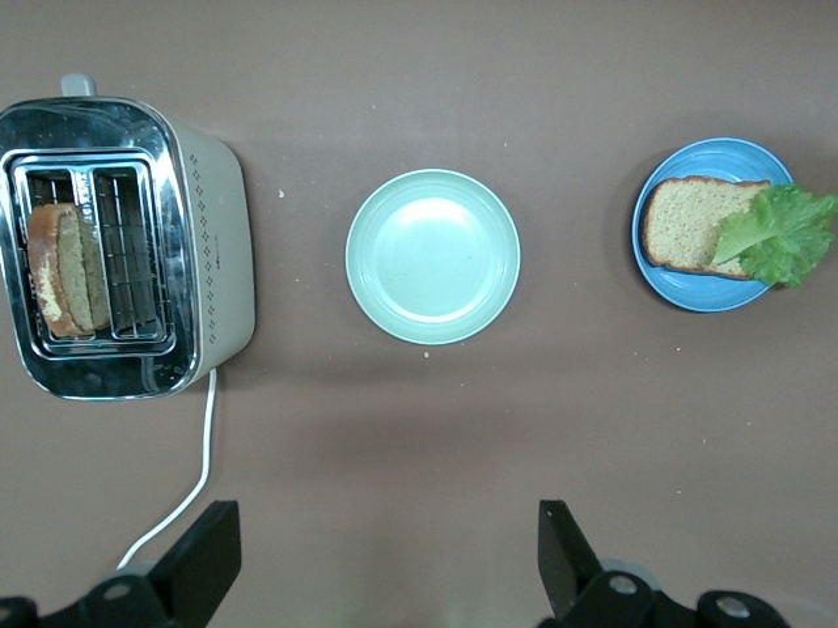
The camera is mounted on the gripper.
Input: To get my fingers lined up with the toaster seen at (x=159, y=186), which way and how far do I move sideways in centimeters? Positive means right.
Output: -20.1
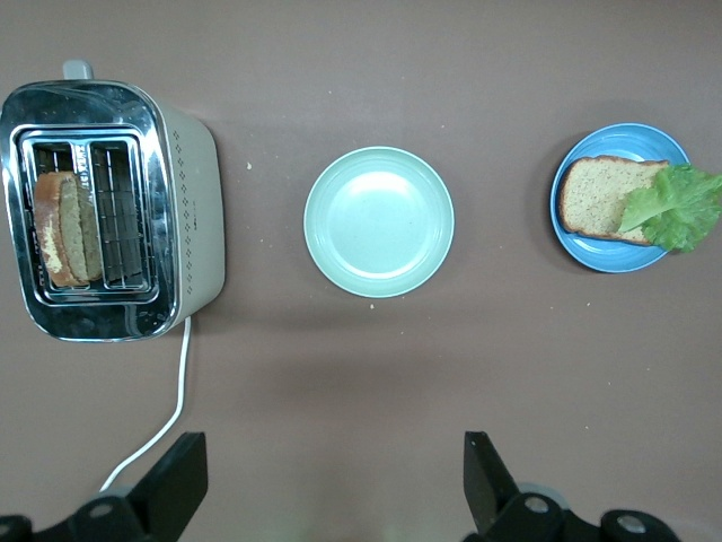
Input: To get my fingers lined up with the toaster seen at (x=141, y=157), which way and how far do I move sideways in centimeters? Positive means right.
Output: -19.7
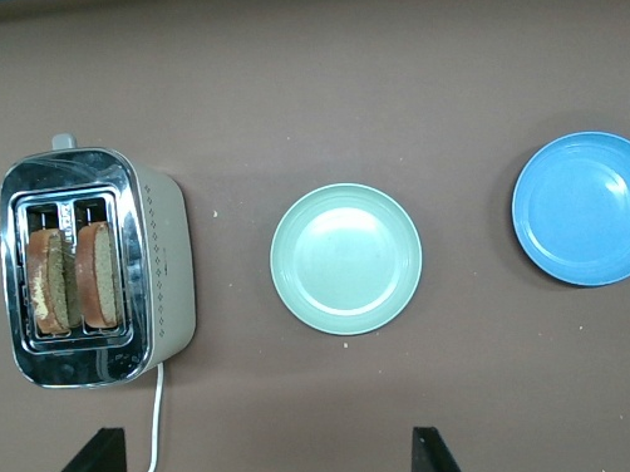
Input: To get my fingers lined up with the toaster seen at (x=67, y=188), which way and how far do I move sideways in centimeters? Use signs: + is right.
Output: -23.1
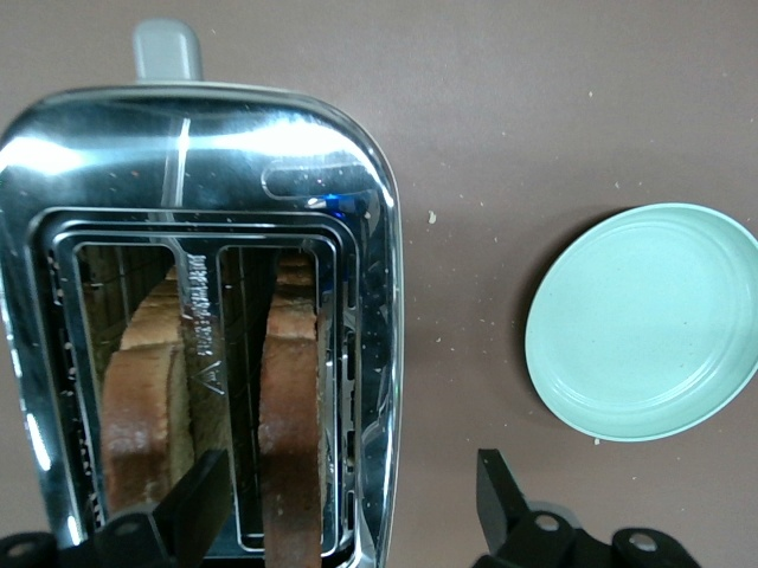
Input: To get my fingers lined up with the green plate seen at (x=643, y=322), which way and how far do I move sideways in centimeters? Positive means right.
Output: 22.2
